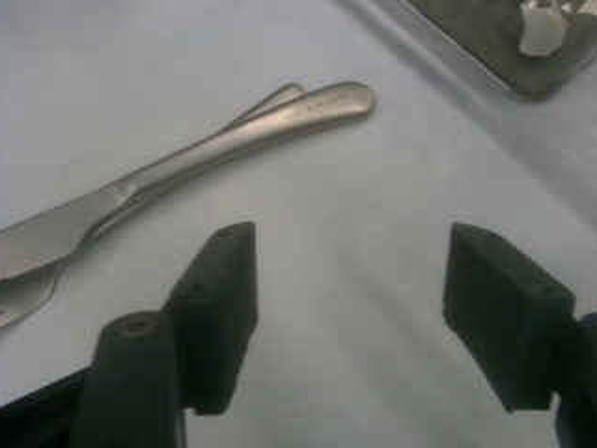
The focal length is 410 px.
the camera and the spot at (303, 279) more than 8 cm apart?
Yes.
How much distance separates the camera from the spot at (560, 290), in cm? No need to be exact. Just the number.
7
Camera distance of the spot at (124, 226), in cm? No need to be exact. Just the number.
18
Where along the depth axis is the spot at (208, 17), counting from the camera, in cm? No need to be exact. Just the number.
20
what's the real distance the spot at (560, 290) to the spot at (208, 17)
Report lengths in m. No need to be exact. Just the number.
0.20
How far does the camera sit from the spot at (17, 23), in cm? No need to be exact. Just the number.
22
